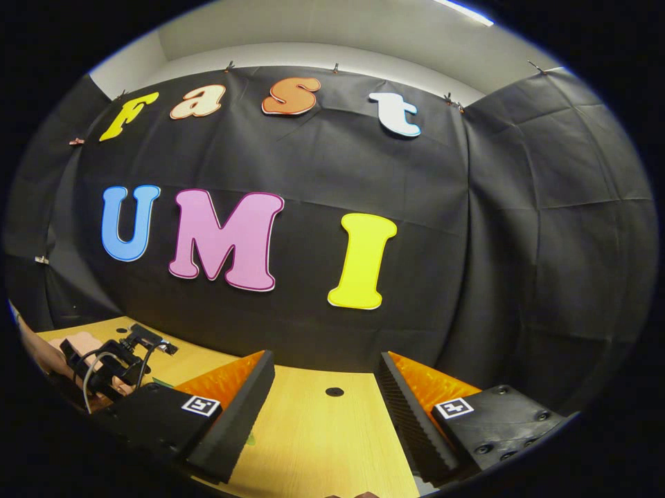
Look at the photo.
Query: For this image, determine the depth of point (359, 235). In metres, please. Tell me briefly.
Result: Point (359, 235) has a depth from the camera of 0.614 m.
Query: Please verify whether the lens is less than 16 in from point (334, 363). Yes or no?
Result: No
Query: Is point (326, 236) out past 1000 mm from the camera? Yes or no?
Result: No
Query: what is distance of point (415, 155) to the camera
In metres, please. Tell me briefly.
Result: From the lens, point (415, 155) is about 0.647 m away.
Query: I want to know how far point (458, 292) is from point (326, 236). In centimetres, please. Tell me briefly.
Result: The straight-line distance between point (458, 292) and point (326, 236) is 48.9 cm.
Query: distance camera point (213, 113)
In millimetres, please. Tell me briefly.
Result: From the viewpoint of this photo, point (213, 113) is 577 mm away.
